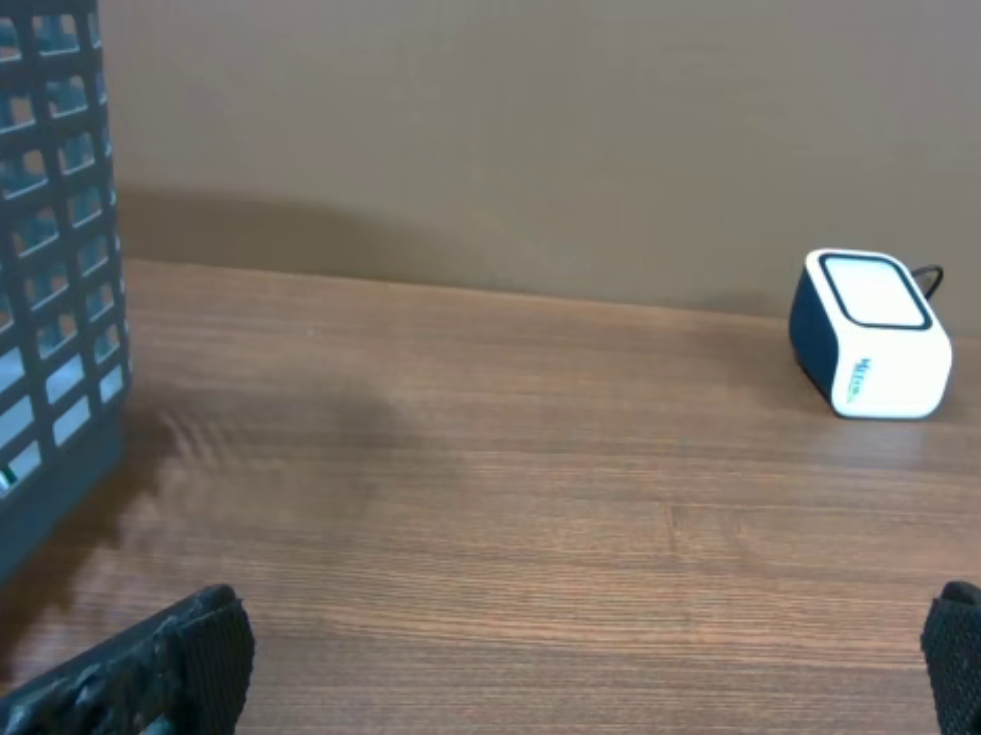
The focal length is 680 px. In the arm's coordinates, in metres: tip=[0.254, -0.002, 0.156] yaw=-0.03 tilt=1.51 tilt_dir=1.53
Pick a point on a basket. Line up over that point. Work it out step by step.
Basket: pixel (24, 326)
Spot straight below the gripper: below the image
Offset right in the image ≈ -0.228 m
Offset up in the image ≈ 0.188 m
Image right, in the arm's axes = (cos(yaw), sin(yaw)) = (cos(-0.03), sin(-0.03)) = (1.000, -0.030)
Image up, in the arm's axes = (-sin(yaw), cos(yaw)) = (0.030, 1.000)
Move = offset right × image right + offset up × image up = -0.228 × (1.000, -0.030) + 0.188 × (0.030, 1.000) = (-0.222, 0.195) m
Goal = tip + move = (0.254, -0.002) + (-0.222, 0.195) = (0.032, 0.193) m
Distance to move = √((-0.222)² + 0.195²) = 0.295 m
Lined up before moving (within 0.02 m)? 0.295 ≥ 0.02, so no
